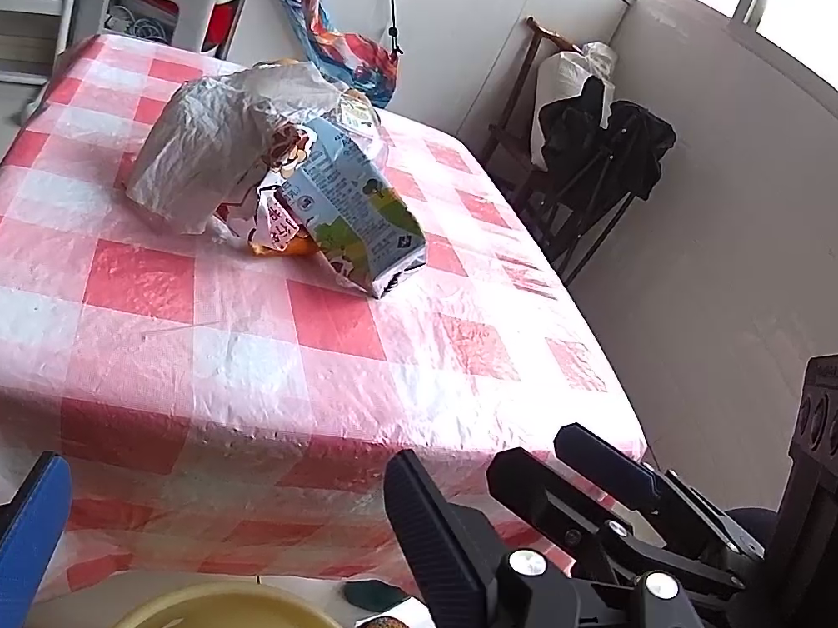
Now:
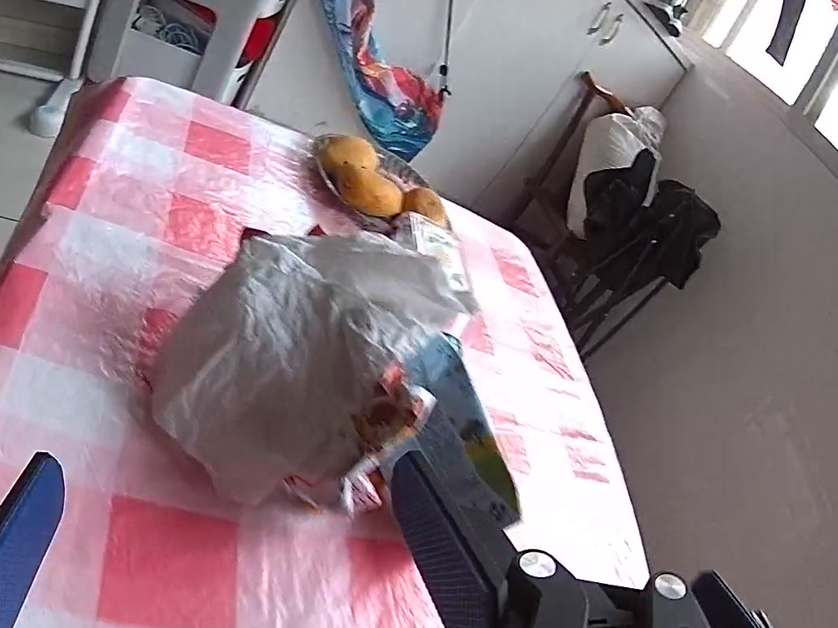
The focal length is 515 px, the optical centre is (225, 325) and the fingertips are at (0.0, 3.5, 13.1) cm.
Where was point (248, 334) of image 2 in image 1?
[187, 126]
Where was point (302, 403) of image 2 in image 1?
[228, 159]
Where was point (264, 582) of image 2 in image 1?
[216, 295]
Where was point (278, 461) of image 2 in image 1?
[214, 195]
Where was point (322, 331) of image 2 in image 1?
[238, 118]
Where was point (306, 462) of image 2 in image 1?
[233, 191]
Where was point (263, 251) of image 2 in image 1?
[196, 82]
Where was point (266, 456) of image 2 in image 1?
[206, 194]
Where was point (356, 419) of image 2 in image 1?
[263, 157]
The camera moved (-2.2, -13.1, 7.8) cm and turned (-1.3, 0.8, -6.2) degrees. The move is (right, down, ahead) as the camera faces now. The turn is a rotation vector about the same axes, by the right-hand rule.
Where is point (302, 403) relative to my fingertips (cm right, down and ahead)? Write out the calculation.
In image 1: (228, 159)
Lens distortion: small
Without the rotation = (228, 159) rotated by (1.3, -0.8, 6.2) degrees = (239, 147)
Shift in y = 147 - 403 = -256 px
Pixels from centre = 147 - 325 = -178 px
Depth = (focal length * move down - pixels from centre * move ahead) / shift = (515 * (-13.1) - (-178) * 7.8) / (-256) = (-6746.5 - (-1388.4)) / (-256) = -5358.1 / (-256) = 20.9 cm
Right of the camera = (x - centre x) * depth / focal length = (302 - 225) * 20.9 / 515 = 3.1 cm
Down from the camera = (y - centre y) * depth / focal length = (403 - 325) * 20.9 / 515 = 3.2 cm
From the fingertips = (right, down, depth) - fingertips = (3.1, 3.2, 20.9) - (0.0, 3.5, 13.1) = (3.1, -0.3, 7.8) cm
Would closing now pinch that exact spot? no
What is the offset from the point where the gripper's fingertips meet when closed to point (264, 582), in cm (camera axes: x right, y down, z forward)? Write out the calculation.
In image 1: (216, 295)
Lens distortion: too large to triangulate
Depth: about 19.6 cm
Right of the camera: about 1.6 cm
Down from the camera: about 10.8 cm
From the fingertips = (right, down, depth) - fingertips = (1.6, 10.8, 19.6) - (0.0, 3.5, 13.1) = (1.6, 7.3, 6.5) cm
Would closing now pinch that exact spot? no
